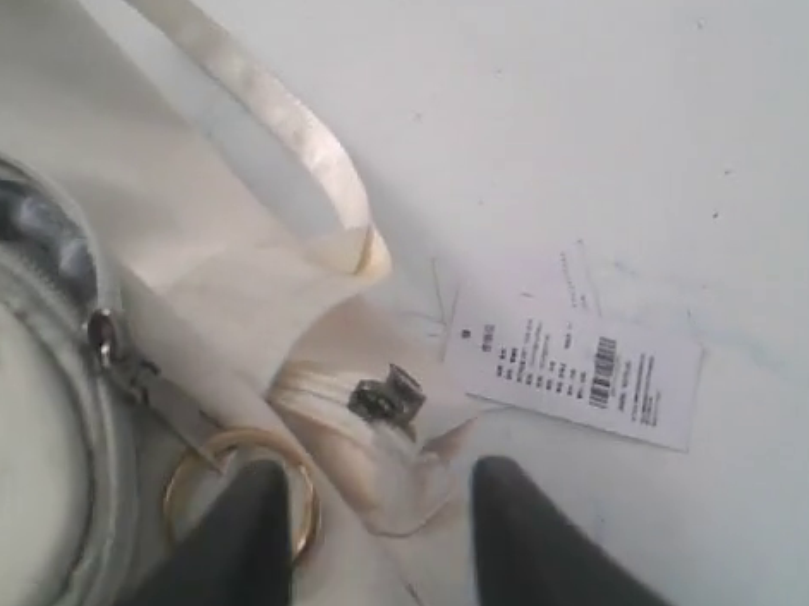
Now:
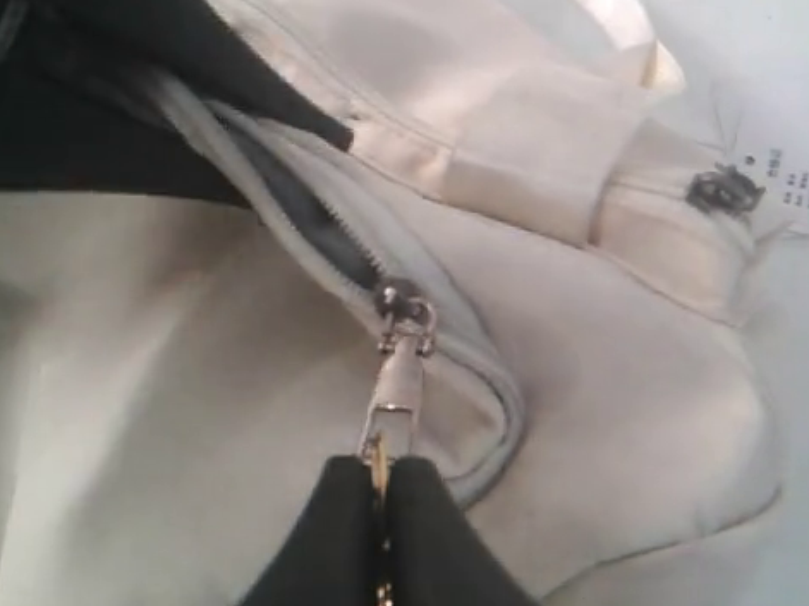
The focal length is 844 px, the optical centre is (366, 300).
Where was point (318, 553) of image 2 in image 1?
on the gripper
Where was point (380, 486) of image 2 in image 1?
on the gripper
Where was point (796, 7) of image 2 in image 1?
[505, 197]
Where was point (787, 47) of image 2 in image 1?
[498, 232]
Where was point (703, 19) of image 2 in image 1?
[426, 201]
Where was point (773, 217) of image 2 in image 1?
[487, 389]
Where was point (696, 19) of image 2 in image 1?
[420, 200]
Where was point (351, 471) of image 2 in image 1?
on the gripper
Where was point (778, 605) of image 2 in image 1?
out of view
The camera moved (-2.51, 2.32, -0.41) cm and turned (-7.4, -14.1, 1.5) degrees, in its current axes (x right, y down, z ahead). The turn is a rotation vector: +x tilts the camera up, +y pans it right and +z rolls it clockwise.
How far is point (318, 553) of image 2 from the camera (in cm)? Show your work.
Same point in image 1: it moves with the camera, so can't triangulate
Depth ≈ 9.0 cm
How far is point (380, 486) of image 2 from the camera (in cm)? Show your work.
Same point in image 1: it moves with the camera, so can't triangulate
Depth ≈ 10.7 cm
